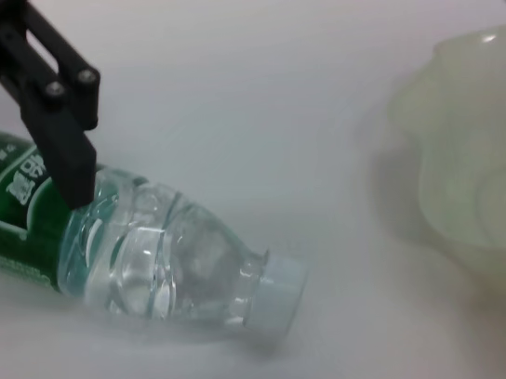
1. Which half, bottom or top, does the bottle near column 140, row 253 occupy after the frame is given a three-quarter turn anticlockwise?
Top
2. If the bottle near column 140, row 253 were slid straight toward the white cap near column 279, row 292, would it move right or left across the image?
Right
